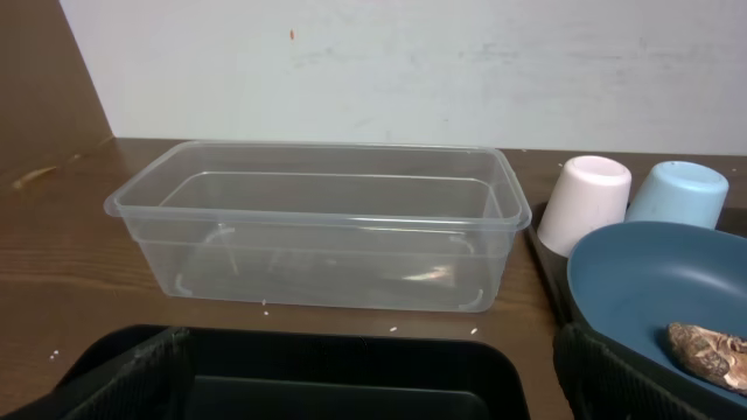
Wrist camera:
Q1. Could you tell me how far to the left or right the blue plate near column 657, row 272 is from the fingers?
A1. 245 millimeters to the right.

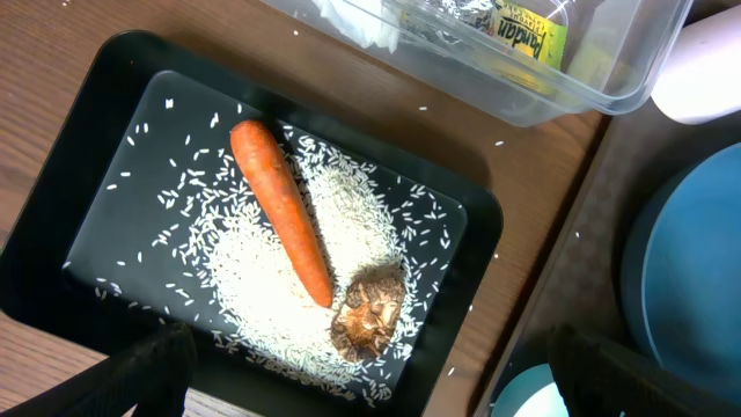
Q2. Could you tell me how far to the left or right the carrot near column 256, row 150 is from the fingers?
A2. 74 millimeters to the left.

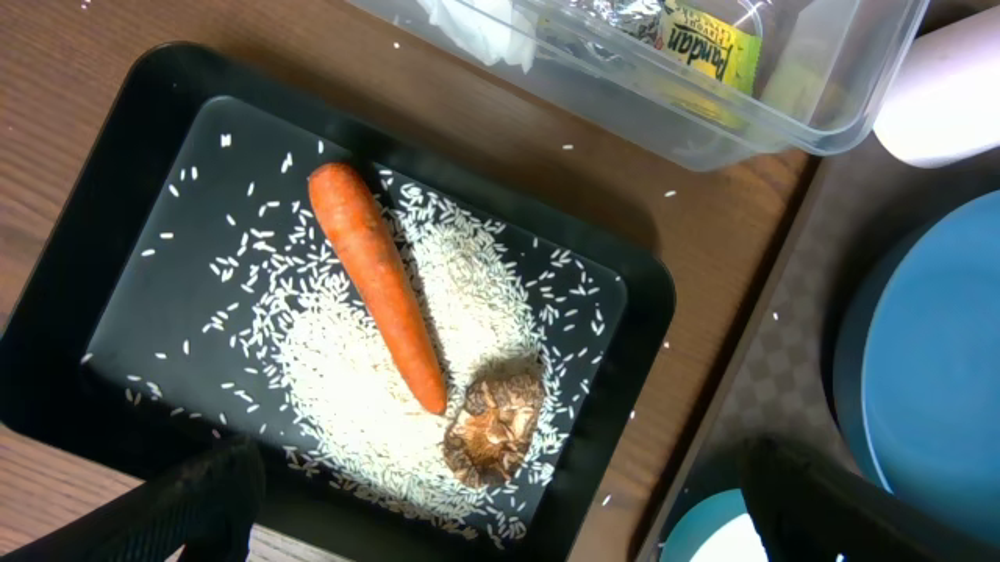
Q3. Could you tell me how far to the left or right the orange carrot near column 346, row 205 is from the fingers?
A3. 74 millimeters to the left.

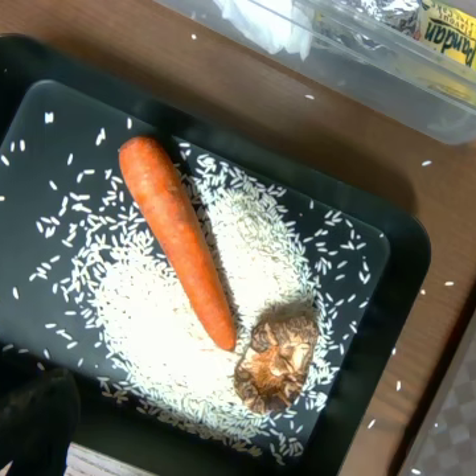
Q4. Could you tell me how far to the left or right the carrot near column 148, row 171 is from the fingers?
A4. 73 millimeters to the left.

